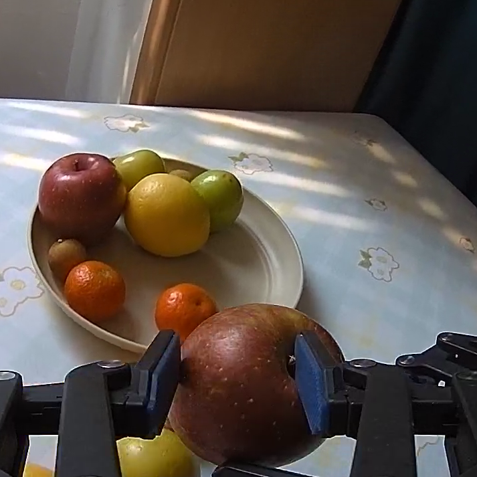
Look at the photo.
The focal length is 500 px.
Which way the yellow citrus at pixel (168, 213) moves to reach the large red-brown apple at pixel (251, 394), left or right in the image: right.
The red apple at pixel (81, 197) lies, in relation to the yellow citrus at pixel (168, 213), on the left side of it in the image.
The side of the image the yellow citrus at pixel (168, 213) must move toward to reach the cream plate at pixel (278, 253) is the right.
Looking at the image, the red apple at pixel (81, 197) is positioned relative to the large red-brown apple at pixel (251, 394) in this vertical direction: up.
Relative to the large red-brown apple at pixel (251, 394), the red apple at pixel (81, 197) in camera depth is farther.
The vertical direction in the picture that takes the large red-brown apple at pixel (251, 394) to the yellow citrus at pixel (168, 213) is up.
